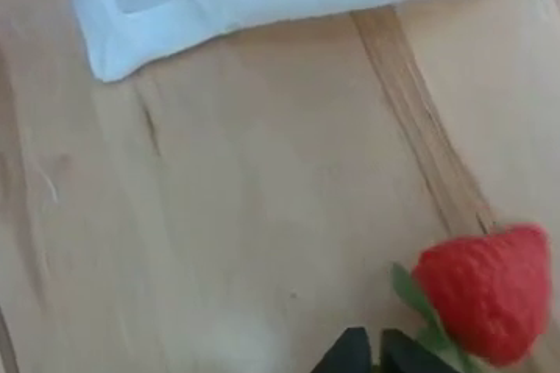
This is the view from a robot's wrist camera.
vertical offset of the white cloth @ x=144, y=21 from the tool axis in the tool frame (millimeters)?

Up by 69 mm.

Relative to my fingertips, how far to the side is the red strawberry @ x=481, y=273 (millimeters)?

Right by 21 mm.

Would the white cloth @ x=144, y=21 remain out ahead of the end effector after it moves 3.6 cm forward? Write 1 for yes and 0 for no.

1

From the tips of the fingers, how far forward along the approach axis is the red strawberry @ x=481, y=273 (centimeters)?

0.9 cm.

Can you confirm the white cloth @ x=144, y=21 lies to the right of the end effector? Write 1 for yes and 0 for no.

0

